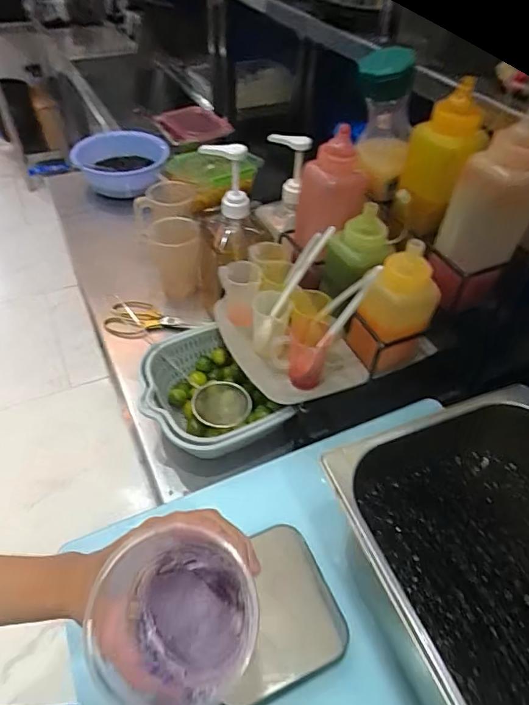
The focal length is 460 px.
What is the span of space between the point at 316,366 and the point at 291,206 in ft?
1.022

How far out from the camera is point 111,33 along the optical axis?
74.45 inches

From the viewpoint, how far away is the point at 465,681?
39.4 centimetres

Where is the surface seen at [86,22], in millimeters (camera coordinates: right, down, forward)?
(-808, -1497, 2105)

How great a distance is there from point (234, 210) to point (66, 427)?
1139 millimetres

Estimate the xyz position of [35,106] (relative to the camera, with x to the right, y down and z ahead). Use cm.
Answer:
(-117.1, -125.5, 236.9)

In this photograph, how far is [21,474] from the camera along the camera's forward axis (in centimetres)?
151.3

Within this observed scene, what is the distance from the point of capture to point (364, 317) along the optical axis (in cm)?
61.0

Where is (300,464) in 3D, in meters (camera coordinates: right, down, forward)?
(0.045, 0.143, 0.589)

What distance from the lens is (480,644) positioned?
0.412 meters

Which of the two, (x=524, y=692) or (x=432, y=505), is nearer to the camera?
(x=524, y=692)

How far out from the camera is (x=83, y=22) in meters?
2.102

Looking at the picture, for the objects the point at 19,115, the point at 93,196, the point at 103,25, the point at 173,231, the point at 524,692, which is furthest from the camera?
the point at 19,115

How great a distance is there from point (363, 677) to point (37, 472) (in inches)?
54.39

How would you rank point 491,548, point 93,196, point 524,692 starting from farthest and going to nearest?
point 93,196, point 491,548, point 524,692

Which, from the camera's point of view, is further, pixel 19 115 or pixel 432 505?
pixel 19 115

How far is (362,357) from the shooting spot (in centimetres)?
64.6

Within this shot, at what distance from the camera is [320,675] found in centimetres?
43.7

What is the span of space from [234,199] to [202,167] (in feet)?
1.446

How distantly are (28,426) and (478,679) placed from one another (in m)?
1.502

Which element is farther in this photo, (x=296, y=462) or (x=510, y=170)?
(x=296, y=462)

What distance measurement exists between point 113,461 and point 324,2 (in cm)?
135.8

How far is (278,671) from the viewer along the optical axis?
44.3 centimetres
